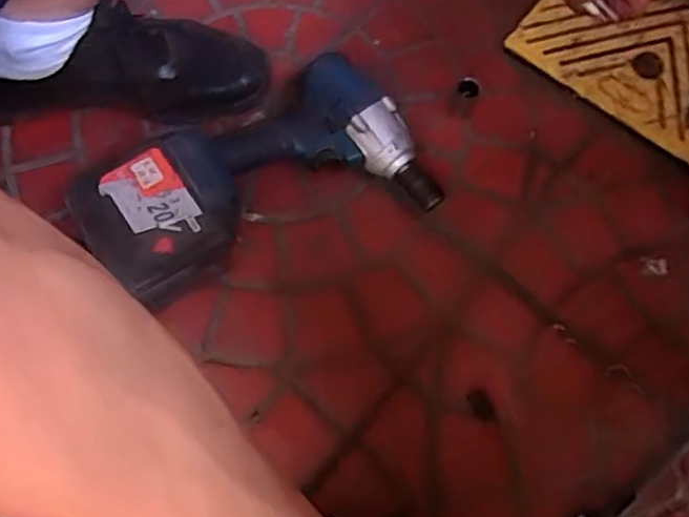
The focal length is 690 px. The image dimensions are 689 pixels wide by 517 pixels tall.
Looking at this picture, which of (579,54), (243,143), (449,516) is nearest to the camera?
(449,516)

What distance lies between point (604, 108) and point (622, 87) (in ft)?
0.08

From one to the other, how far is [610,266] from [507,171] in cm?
12.1

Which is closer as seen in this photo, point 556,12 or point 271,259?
point 271,259

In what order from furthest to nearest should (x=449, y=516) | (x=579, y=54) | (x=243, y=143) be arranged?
(x=579, y=54) → (x=243, y=143) → (x=449, y=516)

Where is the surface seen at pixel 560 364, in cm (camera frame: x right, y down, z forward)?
(17.2, 8.2, 58.2)

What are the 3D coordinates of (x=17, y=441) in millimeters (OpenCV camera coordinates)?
(-124, 69, 264)

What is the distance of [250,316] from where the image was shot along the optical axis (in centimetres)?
57.7

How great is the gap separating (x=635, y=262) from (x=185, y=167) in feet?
1.28

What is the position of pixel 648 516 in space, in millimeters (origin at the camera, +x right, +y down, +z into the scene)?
(223, 188, 552)

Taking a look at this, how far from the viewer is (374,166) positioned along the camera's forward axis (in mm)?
599

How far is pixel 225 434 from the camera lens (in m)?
0.31

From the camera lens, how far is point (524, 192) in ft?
2.11

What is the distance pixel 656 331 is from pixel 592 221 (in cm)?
10.5

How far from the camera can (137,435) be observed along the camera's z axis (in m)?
0.28

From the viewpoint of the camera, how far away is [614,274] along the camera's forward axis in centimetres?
61.1

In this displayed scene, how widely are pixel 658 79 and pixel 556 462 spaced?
0.37m

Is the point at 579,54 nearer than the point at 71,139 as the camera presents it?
No

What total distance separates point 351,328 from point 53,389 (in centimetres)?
33.5

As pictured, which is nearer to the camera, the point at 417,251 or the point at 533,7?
the point at 417,251

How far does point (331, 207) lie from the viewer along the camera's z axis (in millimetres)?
622

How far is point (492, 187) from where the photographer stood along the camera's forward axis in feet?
2.10

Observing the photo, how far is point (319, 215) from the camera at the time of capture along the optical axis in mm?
618
